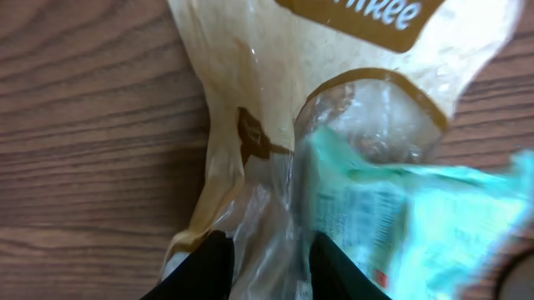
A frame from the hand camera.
Comparing the tan packet near x=275, y=92 with the teal packet near x=400, y=217, the fingertips are nearer to the teal packet.
